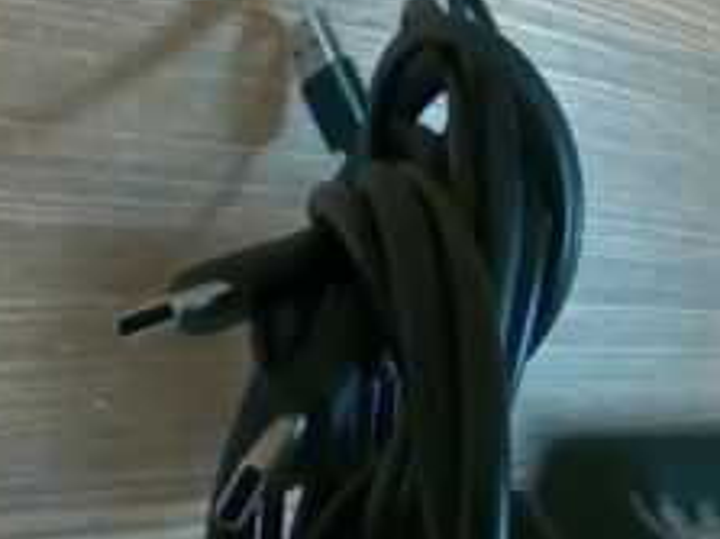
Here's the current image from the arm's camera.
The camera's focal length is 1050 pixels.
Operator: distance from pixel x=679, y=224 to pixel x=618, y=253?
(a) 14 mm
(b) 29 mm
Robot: b
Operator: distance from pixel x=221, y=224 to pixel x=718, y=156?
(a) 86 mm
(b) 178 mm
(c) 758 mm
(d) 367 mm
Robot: b
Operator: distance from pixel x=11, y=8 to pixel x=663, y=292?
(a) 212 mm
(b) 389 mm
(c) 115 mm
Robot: a
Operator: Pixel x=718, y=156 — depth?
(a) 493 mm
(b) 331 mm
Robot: b
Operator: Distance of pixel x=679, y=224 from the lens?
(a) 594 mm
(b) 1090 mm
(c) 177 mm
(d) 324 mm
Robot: d
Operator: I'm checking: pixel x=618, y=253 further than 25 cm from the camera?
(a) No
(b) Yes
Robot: b
